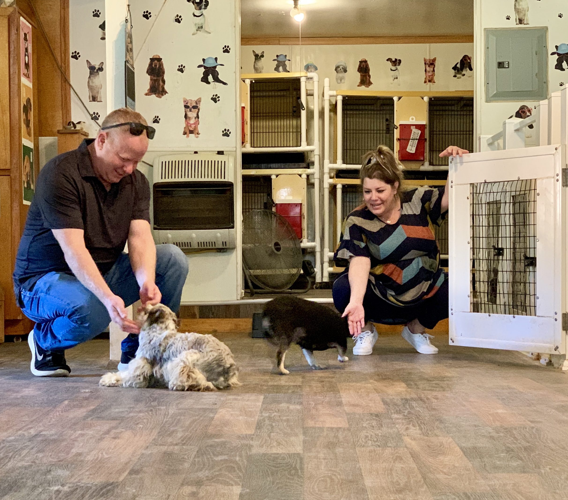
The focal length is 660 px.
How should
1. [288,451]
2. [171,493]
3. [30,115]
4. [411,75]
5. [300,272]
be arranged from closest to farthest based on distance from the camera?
1. [171,493]
2. [288,451]
3. [30,115]
4. [300,272]
5. [411,75]

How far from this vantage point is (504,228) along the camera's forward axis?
10.6 feet

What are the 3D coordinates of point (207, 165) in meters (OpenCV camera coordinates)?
(-0.50, -0.55, 4.26)

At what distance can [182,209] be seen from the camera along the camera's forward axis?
420cm

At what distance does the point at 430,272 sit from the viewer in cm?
327

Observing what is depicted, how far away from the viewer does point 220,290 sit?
14.5 feet

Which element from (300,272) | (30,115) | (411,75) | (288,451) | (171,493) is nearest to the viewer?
(171,493)

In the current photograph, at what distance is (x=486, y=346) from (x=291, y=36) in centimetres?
477

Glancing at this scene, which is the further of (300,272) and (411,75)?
(411,75)

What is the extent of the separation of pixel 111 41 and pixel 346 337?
1787 mm

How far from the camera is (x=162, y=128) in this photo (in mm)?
4438

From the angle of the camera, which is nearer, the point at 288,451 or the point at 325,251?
the point at 288,451

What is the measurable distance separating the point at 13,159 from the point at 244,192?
2.55 meters

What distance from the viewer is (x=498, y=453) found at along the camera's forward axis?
153 centimetres

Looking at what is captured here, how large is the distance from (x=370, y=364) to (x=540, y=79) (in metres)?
2.51

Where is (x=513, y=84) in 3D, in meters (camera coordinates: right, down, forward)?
(1.51, -1.09, 4.32)

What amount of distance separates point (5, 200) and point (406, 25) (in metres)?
4.38

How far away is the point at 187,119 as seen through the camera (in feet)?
14.6

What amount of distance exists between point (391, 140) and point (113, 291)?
3682 mm

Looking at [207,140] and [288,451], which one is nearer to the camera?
[288,451]

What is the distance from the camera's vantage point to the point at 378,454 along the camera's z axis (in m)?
1.51

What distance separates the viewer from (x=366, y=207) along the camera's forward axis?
10.7 feet

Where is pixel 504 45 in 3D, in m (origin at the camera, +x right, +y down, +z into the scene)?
(1.45, -1.34, 4.32)
